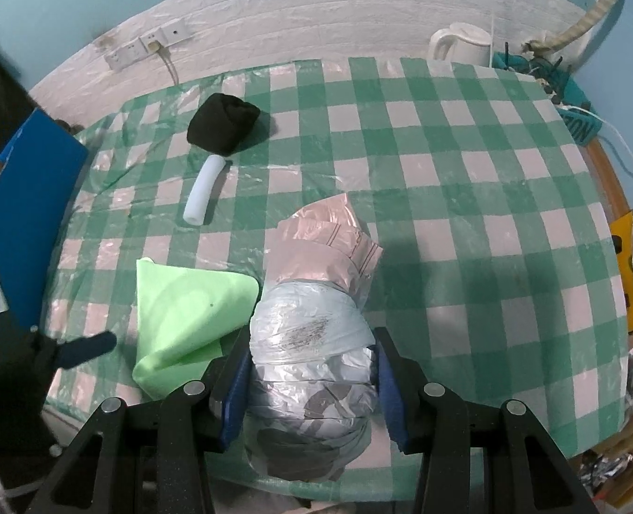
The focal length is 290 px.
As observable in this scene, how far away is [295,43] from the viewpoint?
2.270 feet

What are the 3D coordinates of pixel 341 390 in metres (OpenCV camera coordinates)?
(0.008, 0.043, 0.085)

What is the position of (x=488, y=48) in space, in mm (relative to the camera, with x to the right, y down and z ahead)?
(416, -505, 463)

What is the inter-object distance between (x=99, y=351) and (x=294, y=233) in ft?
0.556

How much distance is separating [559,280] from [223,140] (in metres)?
0.316

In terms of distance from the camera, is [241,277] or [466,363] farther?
[241,277]

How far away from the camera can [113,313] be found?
0.209 m

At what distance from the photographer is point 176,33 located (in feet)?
1.969

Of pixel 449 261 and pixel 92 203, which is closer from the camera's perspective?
pixel 449 261

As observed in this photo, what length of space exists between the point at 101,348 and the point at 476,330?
0.878 feet

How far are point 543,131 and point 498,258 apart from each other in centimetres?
16.6

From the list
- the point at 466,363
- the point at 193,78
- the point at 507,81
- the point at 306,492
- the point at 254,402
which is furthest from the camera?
the point at 193,78

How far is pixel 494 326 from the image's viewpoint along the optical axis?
0.564 ft

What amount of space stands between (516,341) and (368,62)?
0.302 metres

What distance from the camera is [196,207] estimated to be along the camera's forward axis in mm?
229

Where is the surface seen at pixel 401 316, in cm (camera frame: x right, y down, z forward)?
(5.8, 4.0, 18.7)

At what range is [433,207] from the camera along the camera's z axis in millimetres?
215

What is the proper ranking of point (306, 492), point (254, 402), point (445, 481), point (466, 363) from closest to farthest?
point (445, 481), point (254, 402), point (306, 492), point (466, 363)

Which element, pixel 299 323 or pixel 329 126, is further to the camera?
pixel 329 126

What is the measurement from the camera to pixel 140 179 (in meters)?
0.261

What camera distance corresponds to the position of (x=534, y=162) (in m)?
0.205

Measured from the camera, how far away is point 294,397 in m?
0.082

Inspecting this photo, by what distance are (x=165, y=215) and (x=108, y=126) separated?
230 millimetres
